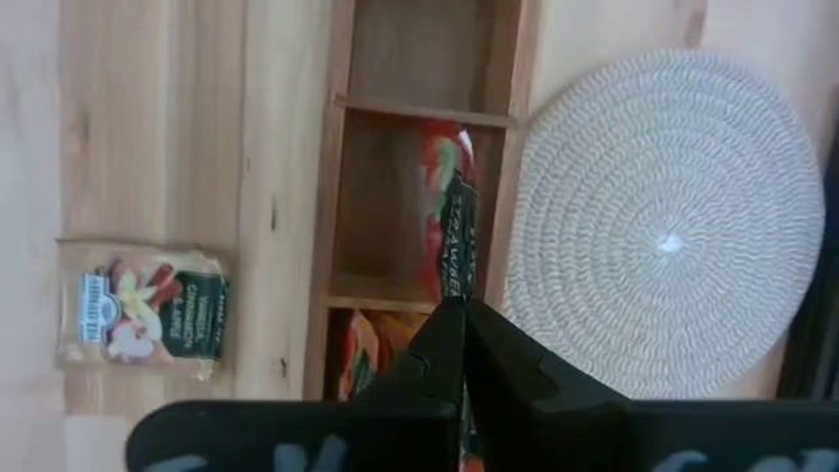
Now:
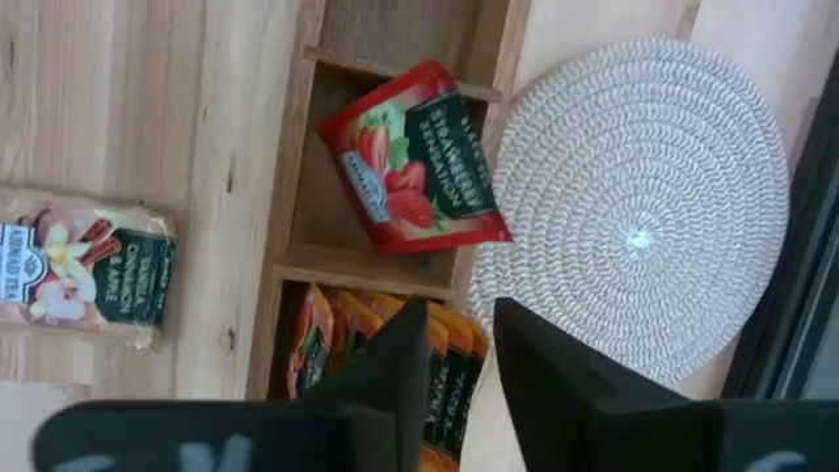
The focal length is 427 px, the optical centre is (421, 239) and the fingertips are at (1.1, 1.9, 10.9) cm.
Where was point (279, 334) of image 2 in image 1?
[328, 359]
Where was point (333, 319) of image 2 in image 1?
[378, 341]
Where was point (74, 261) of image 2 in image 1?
[142, 304]
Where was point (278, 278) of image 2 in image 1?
[325, 307]
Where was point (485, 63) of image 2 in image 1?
[500, 89]
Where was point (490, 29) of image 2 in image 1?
[502, 60]
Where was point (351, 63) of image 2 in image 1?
[378, 107]
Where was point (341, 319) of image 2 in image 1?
[385, 341]
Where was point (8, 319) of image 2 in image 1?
[89, 359]
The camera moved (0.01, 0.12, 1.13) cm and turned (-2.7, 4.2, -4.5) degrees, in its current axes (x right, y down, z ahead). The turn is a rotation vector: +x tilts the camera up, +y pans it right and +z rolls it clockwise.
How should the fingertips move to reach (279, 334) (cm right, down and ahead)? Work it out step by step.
Match in image 1: (328, 359)
Lens distortion: small
Without the rotation = (328, 359) rotated by (2.7, -4.2, 4.5) degrees = (287, 331)
Shift in x = 287 - 279 = 8 px, too small to triangulate
Depth by eye ≈ 16.4 cm
Right of the camera = (x - centre x) × depth / focal length = (279 - 421) × 16.4 / 427 = -5.5 cm
Down from the camera = (y - centre y) × depth / focal length = (334 - 239) × 16.4 / 427 = 3.6 cm
From the fingertips = (right, down, depth) - fingertips = (-5.5, 3.6, 16.4) - (1.1, 1.9, 10.9) = (-6.6, 1.7, 5.5) cm
If I closed now, would that point be between the fingertips? no
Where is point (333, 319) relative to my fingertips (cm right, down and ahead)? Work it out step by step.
Match in image 1: (378, 341)
Lens distortion: small
Without the rotation = (378, 341) rotated by (2.7, -4.2, 4.5) degrees = (340, 316)
Shift in x = 340 - 333 = 7 px, too small to triangulate
Depth by eye ≈ 15.4 cm
Right of the camera = (x - centre x) × depth / focal length = (333 - 421) × 15.4 / 427 = -3.2 cm
Down from the camera = (y - centre y) × depth / focal length = (319 - 239) × 15.4 / 427 = 2.9 cm
From the fingertips = (right, down, depth) - fingertips = (-3.2, 2.9, 15.4) - (1.1, 1.9, 10.9) = (-4.3, 1.0, 4.5) cm
If I closed now, would that point be between the fingertips? no
